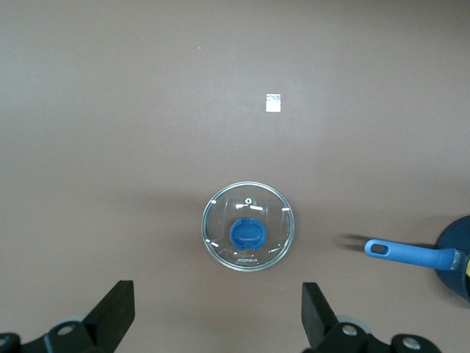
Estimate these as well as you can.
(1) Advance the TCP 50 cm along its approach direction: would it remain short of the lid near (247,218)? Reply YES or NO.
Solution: NO
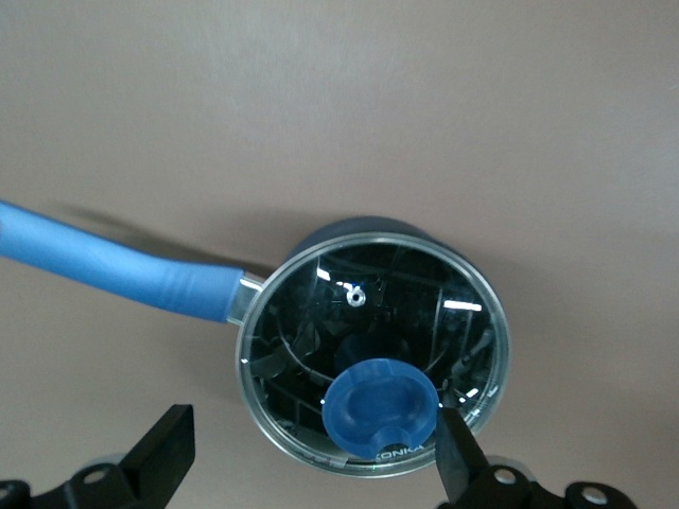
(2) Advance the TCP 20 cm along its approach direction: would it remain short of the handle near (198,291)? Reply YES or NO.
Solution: NO
